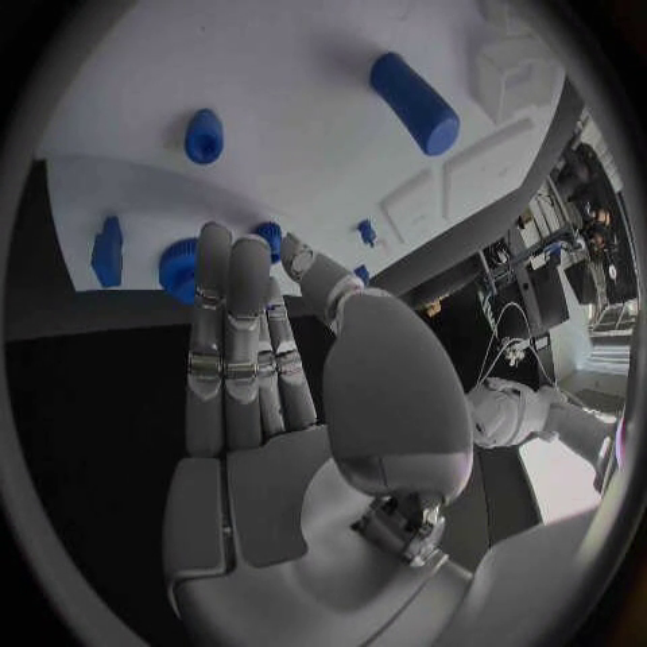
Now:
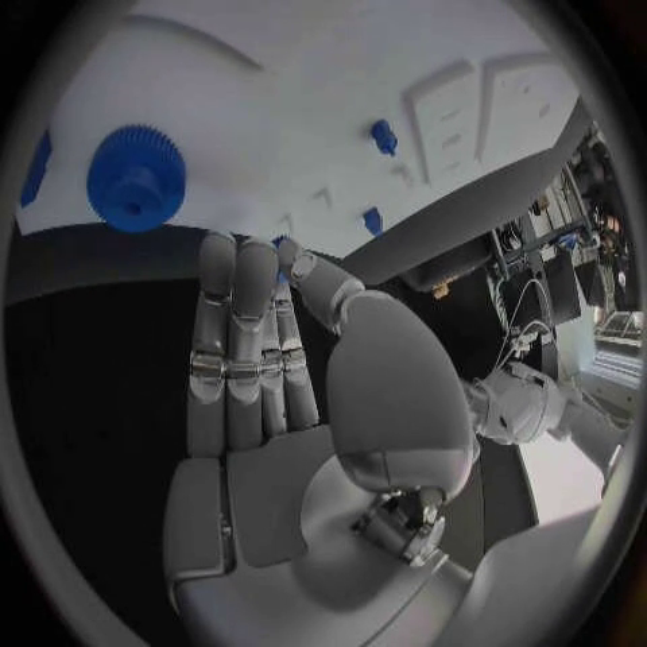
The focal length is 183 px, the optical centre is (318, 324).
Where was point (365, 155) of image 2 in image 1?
[354, 244]
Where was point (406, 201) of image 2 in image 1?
[387, 257]
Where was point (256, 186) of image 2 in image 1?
[277, 267]
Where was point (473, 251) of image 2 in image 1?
[462, 270]
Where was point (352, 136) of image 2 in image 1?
[343, 232]
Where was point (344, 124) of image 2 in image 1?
[338, 228]
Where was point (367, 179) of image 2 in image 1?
[355, 252]
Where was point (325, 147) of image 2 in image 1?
[325, 241]
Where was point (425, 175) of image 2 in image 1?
[401, 240]
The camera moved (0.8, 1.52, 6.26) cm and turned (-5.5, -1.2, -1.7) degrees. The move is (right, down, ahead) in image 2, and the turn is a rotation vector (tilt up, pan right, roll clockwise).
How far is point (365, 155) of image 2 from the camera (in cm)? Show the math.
Match in image 1: (354, 244)
Lens distortion: too large to triangulate
Depth ≈ 11.5 cm
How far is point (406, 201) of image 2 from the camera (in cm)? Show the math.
Match in image 1: (387, 257)
Lens distortion: too large to triangulate
Depth ≈ 18.7 cm
